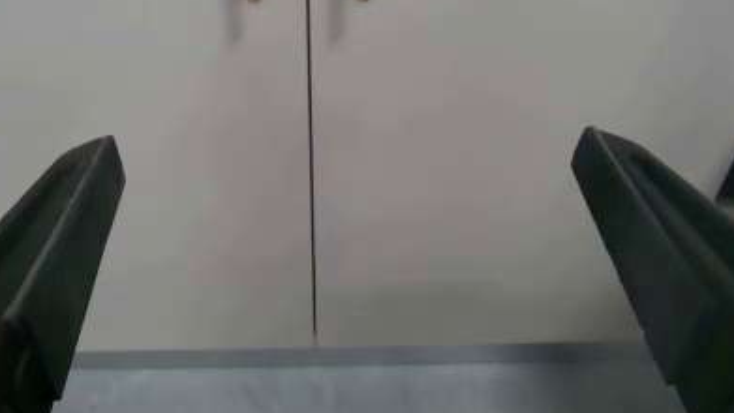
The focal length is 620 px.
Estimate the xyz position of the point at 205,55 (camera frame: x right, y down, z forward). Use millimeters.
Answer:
(-119, -112, 441)

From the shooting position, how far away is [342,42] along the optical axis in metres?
0.45

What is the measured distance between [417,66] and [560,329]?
369mm

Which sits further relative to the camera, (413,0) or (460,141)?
(460,141)

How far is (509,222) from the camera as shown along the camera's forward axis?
1.911 ft

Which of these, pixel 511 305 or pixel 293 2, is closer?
pixel 293 2

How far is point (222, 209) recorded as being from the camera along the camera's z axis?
53.8 cm

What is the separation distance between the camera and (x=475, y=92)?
1.602ft

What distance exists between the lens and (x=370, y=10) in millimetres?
433

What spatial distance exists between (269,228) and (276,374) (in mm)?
300

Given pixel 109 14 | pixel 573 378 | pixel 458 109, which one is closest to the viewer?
pixel 109 14

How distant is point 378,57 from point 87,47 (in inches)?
8.42

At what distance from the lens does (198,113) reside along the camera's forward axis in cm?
47.2

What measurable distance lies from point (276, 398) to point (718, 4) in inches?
23.90

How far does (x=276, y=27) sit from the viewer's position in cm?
43.2

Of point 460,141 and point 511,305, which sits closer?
point 460,141

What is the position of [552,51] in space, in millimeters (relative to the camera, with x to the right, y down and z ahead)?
(137, -117, 471)

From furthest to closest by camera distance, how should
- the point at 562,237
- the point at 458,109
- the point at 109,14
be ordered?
the point at 562,237 → the point at 458,109 → the point at 109,14

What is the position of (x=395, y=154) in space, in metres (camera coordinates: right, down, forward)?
(0.022, -0.044, 0.518)

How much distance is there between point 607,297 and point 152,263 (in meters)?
0.46

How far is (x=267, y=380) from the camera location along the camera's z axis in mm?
780

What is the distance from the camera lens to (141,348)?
669mm

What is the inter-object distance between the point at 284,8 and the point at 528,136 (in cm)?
22.7
